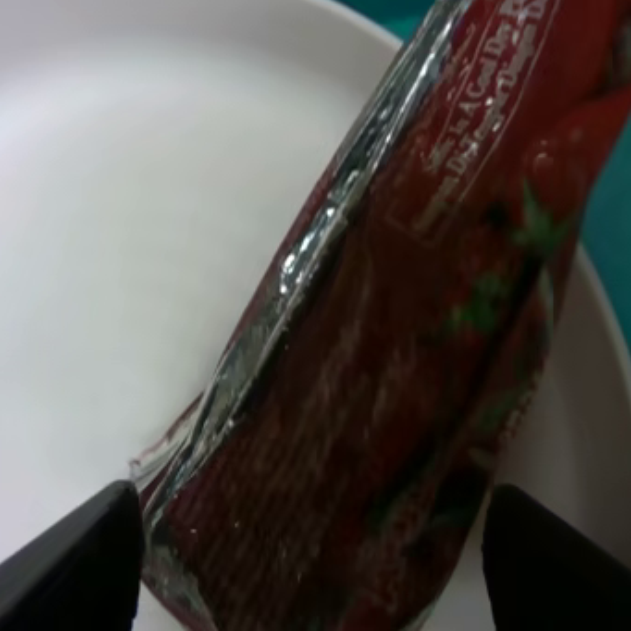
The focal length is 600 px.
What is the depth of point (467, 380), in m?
0.079
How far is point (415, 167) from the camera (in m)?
0.073
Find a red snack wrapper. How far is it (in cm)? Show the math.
Pixel: (319, 472)
Endpoints: (293, 228), (547, 345)
Size in pixels = √((547 - 293)² + (345 - 228)²) = 280 px
Actual size ≈ 3.8 cm
Distance from the camera = focal length · actual size / size in pixels = 600 · 3.8 / 280 = 8.1 cm
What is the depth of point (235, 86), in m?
0.110
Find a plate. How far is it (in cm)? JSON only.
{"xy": [39, 178], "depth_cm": 12.7}
